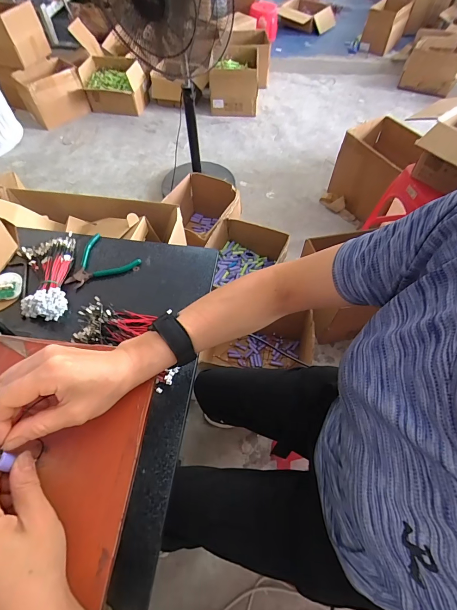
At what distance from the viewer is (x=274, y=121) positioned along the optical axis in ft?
8.265

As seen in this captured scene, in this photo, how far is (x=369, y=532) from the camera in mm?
232

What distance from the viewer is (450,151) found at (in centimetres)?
102.8

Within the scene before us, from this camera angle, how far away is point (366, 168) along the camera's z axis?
1.650 m

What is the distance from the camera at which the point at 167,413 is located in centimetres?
43.6

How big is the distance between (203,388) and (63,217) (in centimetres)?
94.9

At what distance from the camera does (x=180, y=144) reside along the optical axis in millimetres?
2310

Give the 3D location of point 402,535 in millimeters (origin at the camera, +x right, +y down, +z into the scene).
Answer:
(116, 154, 210)

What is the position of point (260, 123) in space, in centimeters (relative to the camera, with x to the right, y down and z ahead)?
(25.6, -144.4, 249.5)

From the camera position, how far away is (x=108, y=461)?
11.58 inches

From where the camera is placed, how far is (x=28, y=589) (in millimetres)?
208

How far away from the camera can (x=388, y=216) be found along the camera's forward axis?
159.5cm

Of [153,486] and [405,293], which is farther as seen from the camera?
[153,486]

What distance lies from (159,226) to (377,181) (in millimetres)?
1225

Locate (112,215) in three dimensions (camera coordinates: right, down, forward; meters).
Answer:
(-0.451, -0.347, 1.216)

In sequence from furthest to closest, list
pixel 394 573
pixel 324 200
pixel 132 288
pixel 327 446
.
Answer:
pixel 324 200, pixel 132 288, pixel 327 446, pixel 394 573

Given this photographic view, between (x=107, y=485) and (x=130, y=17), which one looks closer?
(x=107, y=485)

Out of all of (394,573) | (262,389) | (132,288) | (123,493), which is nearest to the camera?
(394,573)

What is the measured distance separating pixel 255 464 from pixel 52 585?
39.23 inches

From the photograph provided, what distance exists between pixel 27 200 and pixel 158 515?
49.51 inches

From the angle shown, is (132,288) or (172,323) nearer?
(172,323)

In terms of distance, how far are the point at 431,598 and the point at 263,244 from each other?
130.5 cm

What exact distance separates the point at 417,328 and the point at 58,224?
4.223 ft
